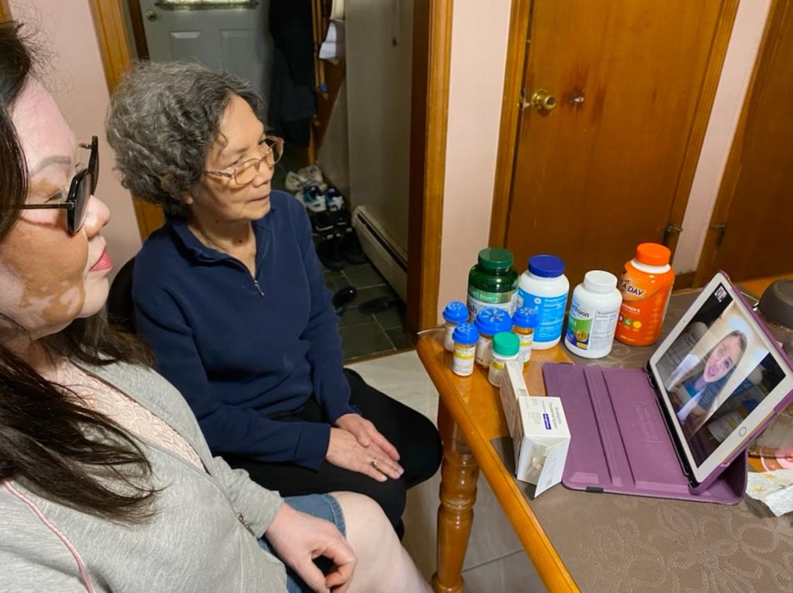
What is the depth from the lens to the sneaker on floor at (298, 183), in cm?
363.3
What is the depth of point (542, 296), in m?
0.991
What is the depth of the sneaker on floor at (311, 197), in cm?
321.7
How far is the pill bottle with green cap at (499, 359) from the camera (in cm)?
93.3
